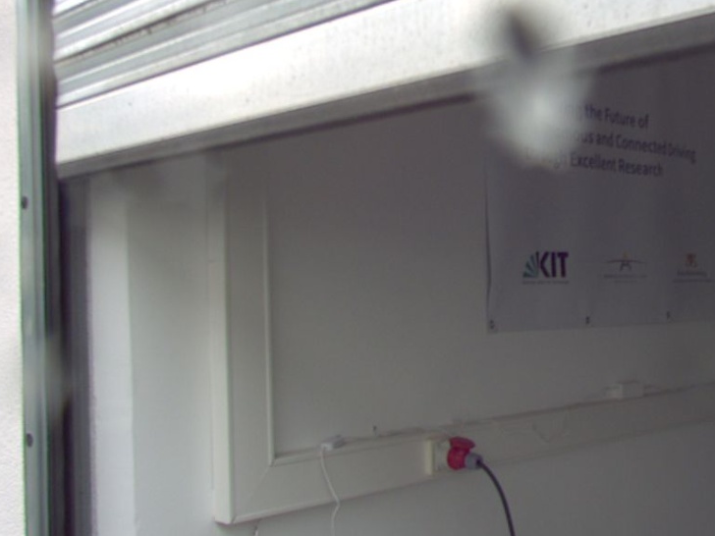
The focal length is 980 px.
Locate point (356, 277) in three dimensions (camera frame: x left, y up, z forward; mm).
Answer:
(1, -24, 2550)

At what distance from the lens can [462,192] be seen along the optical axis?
1.21m

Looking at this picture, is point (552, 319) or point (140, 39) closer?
point (140, 39)

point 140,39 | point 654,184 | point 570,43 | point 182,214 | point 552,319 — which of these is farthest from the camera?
point 552,319

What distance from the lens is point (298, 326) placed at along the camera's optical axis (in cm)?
242

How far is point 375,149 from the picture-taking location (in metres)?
1.32

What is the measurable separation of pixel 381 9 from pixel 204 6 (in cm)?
29

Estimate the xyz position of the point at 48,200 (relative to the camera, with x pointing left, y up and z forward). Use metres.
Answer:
(0.60, 0.13, 1.99)

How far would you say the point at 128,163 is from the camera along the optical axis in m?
2.02

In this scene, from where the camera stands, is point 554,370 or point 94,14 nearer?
point 94,14

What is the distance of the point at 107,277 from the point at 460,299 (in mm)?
1053

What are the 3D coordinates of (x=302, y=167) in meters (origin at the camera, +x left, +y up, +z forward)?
(0.12, 0.22, 2.22)

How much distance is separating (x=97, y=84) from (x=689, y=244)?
98.8 inches

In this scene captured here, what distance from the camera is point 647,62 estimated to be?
999 mm

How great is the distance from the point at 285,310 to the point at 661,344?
1736 millimetres

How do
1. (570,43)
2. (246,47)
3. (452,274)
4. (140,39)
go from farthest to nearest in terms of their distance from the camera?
(452,274), (140,39), (246,47), (570,43)

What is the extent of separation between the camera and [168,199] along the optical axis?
2231 millimetres

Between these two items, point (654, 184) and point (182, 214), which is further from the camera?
point (182, 214)

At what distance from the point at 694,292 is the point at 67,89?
2565 mm

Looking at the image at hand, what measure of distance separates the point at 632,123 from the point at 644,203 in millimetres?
83

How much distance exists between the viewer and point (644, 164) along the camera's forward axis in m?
1.02

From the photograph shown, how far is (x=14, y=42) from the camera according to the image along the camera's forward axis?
2.25 m

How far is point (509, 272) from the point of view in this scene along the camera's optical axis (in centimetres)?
299
